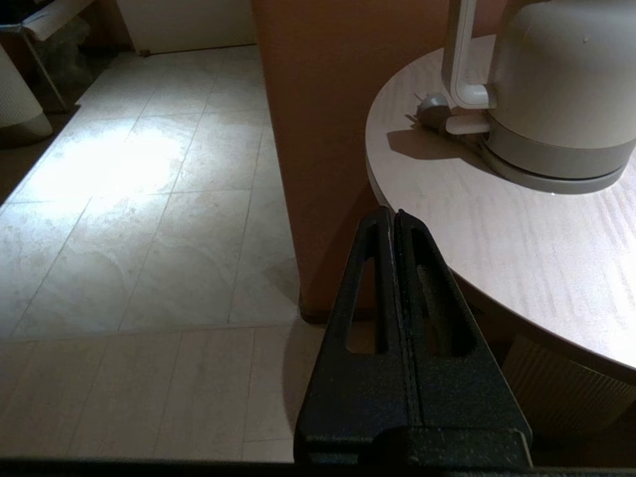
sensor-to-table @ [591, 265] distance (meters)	0.32
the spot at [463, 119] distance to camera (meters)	0.40
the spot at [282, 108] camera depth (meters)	0.79
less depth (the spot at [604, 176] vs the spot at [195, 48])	spot at [604, 176]
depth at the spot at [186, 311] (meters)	1.33
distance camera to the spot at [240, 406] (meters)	1.09
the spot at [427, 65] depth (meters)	0.59
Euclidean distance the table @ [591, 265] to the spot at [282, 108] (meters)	0.60
